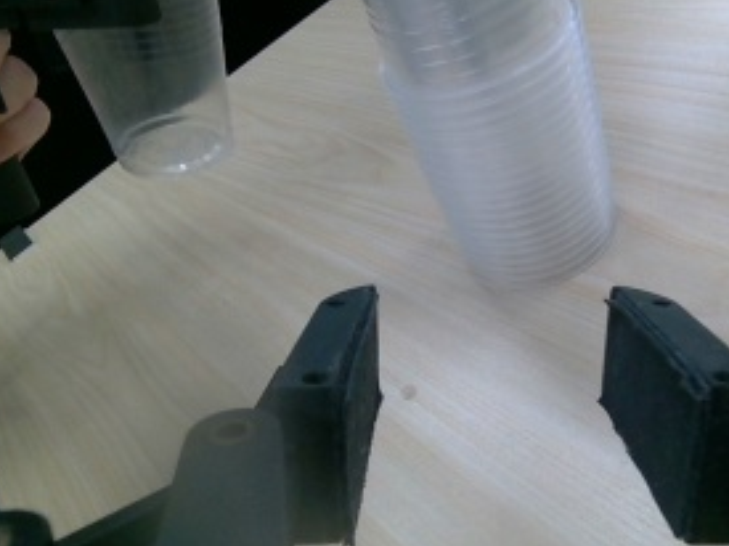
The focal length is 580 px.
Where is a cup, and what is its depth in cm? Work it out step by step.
Location: (147, 67)
Edges: (95, 115), (221, 52)
Size in the image = sqrt((221 - 95)^2 + (115 - 52)^2) = 141 px
Actual size ≈ 5.2 cm
Distance = focal length * actual size / size in the image = 580 * 5.2 / 141 = 21.4 cm
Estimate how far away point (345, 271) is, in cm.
28.5
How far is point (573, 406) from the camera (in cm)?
19.6
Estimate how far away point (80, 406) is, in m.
0.289
